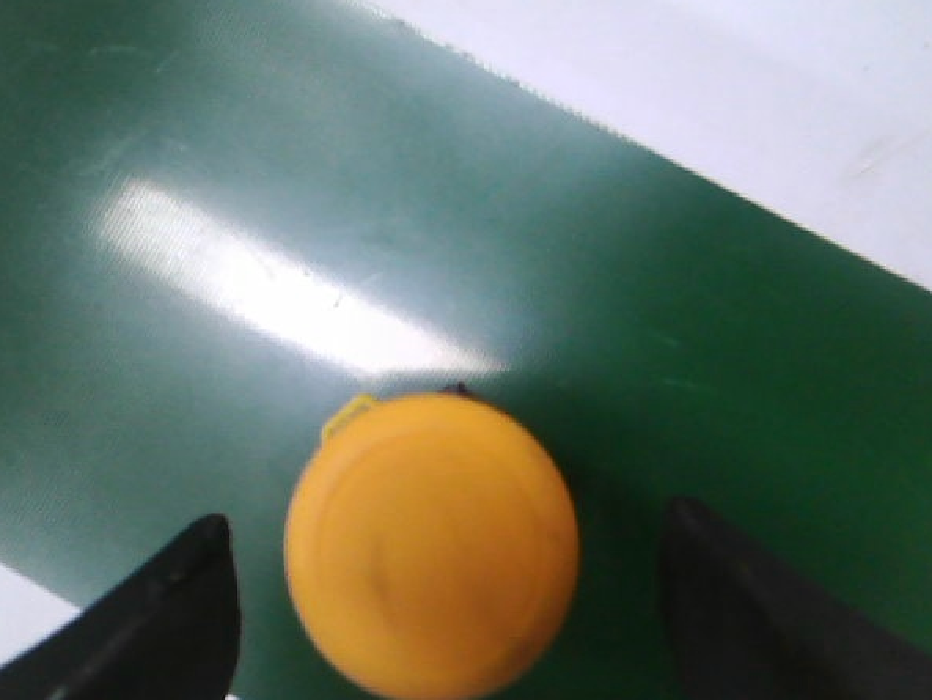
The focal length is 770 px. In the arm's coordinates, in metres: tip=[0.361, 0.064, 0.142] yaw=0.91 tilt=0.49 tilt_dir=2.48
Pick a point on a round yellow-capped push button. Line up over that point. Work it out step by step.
Round yellow-capped push button: pixel (432, 545)
Spot straight below the gripper: (461, 568)
Error right in the picture ≈ -0.004 m
Error up in the picture ≈ 0.005 m
Picture right, in the arm's axes = (cos(yaw), sin(yaw)) = (cos(0.91), sin(0.91)) = (0.614, 0.790)
Picture up, in the arm's axes = (-sin(yaw), cos(yaw)) = (-0.790, 0.614)
Move = error right · picture right + error up · picture up = -0.004 · (0.614, 0.790) + 0.005 · (-0.790, 0.614) = (-0.006, 0.000) m
Target = tip + move = (0.361, 0.064) + (-0.006, 0.000) = (0.355, 0.064) m
Distance to move = √((-0.006)² + 0.000²) = 0.006 m
Already lined up (within 0.02 m)? 0.006 < 0.02, so yes
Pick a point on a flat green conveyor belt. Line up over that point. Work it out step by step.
Flat green conveyor belt: pixel (682, 342)
Spot straight below the gripper: (461, 568)
Error right in the picture ≈ 0.051 m
Error up in the picture ≈ 0.041 m
Picture right, in the arm's axes = (cos(yaw), sin(yaw)) = (cos(0.91), sin(0.91)) = (0.614, 0.790)
Picture up, in the arm's axes = (-sin(yaw), cos(yaw)) = (-0.790, 0.614)
Move = error right · picture right + error up · picture up = 0.051 · (0.614, 0.790) + 0.041 · (-0.790, 0.614) = (-0.001, 0.065) m
Target = tip + move = (0.361, 0.064) + (-0.001, 0.065) = (0.360, 0.129) m
Distance to move = √((-0.001)² + 0.065²) = 0.065 m
Already lined up (within 0.02 m)? 0.065 ≥ 0.02, so no
